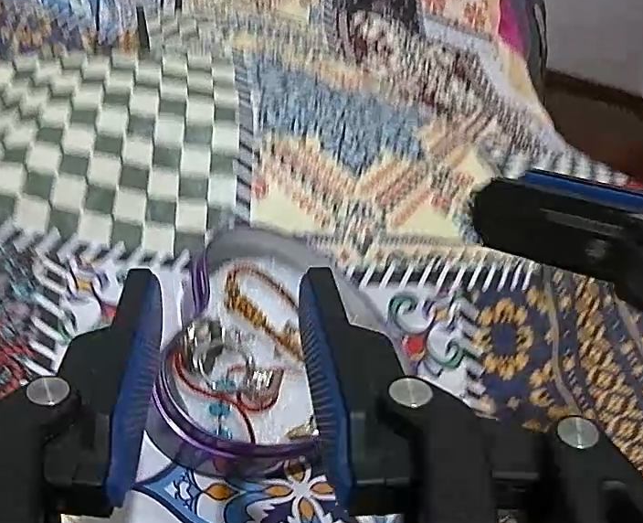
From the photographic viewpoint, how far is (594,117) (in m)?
1.91

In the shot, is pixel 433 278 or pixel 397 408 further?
pixel 433 278

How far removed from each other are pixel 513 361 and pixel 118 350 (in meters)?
0.25

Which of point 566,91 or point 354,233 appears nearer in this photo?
point 354,233

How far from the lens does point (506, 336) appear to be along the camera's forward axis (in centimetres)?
29.2

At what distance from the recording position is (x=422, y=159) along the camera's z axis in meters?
0.33

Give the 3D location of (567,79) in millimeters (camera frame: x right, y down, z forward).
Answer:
(960, -638, 1915)

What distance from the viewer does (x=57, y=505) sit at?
0.216 feet

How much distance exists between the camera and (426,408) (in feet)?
0.27

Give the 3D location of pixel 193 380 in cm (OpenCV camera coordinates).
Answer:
(-4.4, 4.4, 19.4)

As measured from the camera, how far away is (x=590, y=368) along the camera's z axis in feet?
1.01

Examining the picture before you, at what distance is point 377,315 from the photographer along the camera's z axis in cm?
27.4

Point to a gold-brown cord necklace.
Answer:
[262,324]

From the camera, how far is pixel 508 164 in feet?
1.27

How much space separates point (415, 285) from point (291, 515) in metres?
0.13

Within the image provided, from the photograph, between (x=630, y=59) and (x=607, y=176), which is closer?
(x=607, y=176)

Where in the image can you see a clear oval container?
(234,434)

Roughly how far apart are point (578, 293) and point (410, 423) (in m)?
0.28

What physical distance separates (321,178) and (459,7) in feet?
1.80
